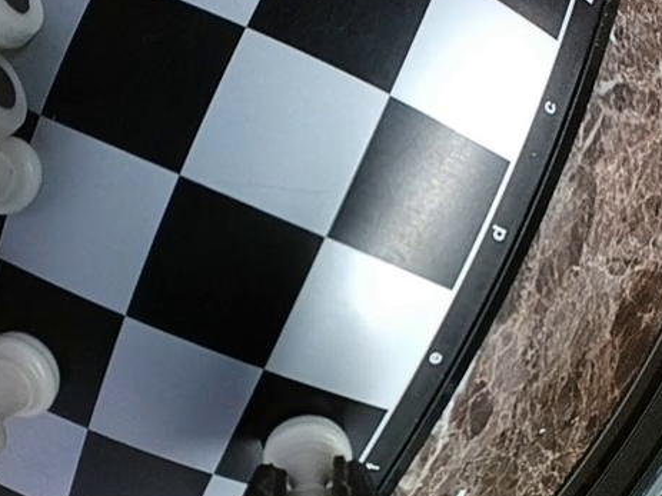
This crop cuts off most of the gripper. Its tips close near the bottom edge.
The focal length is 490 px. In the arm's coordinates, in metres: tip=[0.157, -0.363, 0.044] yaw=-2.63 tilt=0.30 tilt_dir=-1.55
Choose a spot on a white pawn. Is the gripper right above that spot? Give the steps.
White pawn: pixel (309, 446)
Spot straight below the gripper: (311, 481)
Error right in the image ≈ 0.000 m
Error up in the image ≈ 0.007 m
Image right, in the arm's axes = (cos(yaw), sin(yaw)) = (cos(-2.63), sin(-2.63)) = (-0.872, -0.490)
Image up, in the arm's axes = (-sin(yaw), cos(yaw)) = (0.490, -0.872)
Move = error right × image right + error up × image up = 0.000 × (-0.872, -0.490) + 0.007 × (0.490, -0.872) = (0.003, -0.006) m
Target = tip + move = (0.157, -0.363) + (0.003, -0.006) = (0.160, -0.369) m
Distance to move = √(0.003² + (-0.006)²) = 0.007 m
Lined up (within 0.02 m)? 0.007 < 0.02, so yes
